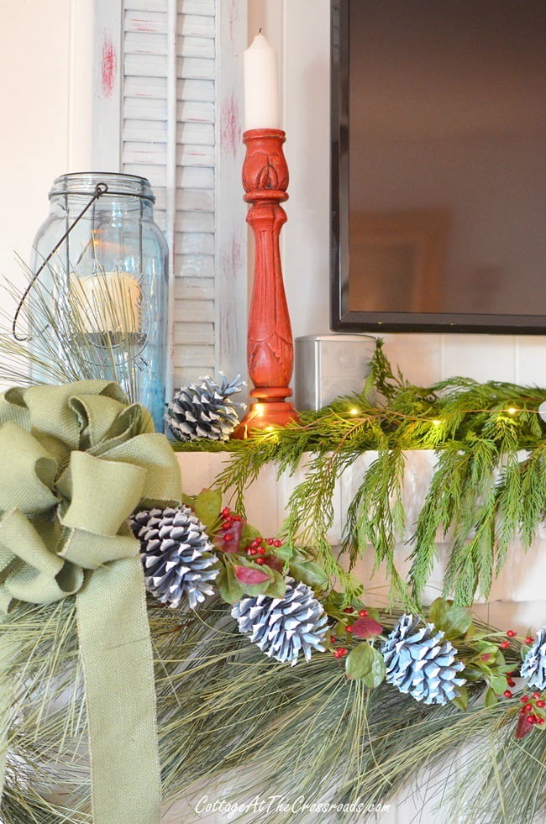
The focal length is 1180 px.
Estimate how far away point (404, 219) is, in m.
1.323
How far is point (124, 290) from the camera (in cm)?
112.0
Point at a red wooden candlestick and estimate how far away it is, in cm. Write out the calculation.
Position in the image: (266, 285)
Edges: (266, 128), (269, 426)
Span in the image = √((269 - 266)² + (426 - 128)²) = 298 px
Real span ≈ 30.9 cm
Distance from the camera = focal length × real span / span in the image = 1180 × 30.9 / 298 = 122.4 cm
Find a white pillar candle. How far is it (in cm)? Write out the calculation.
Position in the image: (260, 85)
Edges: (259, 34), (262, 128)
Span in the image = √((262 - 259)² + (128 - 34)²) = 94 px
Real span ≈ 9.7 cm
Distance from the camera = focal length × real span / span in the image = 1180 × 9.7 / 94 = 121.8 cm
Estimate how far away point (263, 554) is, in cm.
106.0
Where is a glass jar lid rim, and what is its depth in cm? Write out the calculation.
Position in the image: (105, 177)
Edges: (53, 182), (151, 187)
Span in the image = √((151 - 53)² + (187 - 182)²) = 98 px
Real span ≈ 10.0 cm
Distance from the camera = focal length × real span / span in the image = 1180 × 10.0 / 98 = 120.4 cm
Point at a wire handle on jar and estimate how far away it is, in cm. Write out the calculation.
Position in the image: (37, 274)
Edges: (12, 333), (101, 183)
Span in the image = √((101 - 12)² + (333 - 183)²) = 174 px
Real span ≈ 17.5 cm
Distance from the camera = focal length × real span / span in the image = 1180 × 17.5 / 174 = 118.7 cm
